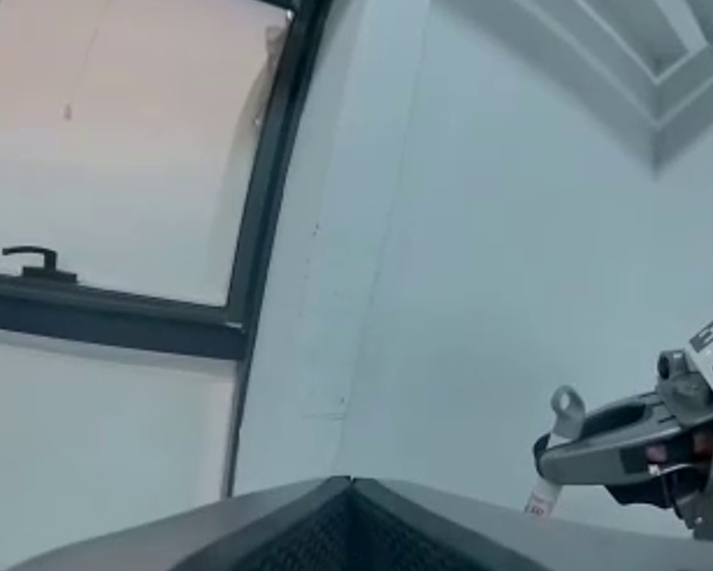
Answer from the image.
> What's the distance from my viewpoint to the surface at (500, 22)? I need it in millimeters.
627mm.
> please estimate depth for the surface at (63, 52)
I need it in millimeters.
548mm.
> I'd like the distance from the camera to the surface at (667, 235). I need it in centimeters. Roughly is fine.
89cm.
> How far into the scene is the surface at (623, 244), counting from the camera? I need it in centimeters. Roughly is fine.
88cm.
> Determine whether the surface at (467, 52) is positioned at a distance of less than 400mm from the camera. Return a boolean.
False
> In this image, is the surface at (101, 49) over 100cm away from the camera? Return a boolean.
False
